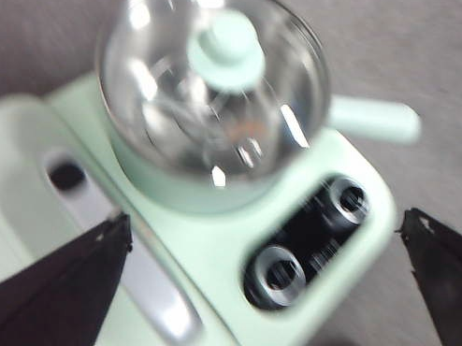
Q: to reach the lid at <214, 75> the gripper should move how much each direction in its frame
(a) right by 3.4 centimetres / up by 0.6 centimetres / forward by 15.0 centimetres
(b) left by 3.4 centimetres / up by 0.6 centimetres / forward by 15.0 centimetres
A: b
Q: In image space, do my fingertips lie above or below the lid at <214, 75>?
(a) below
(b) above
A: a
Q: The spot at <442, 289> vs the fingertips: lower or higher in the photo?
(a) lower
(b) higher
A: a
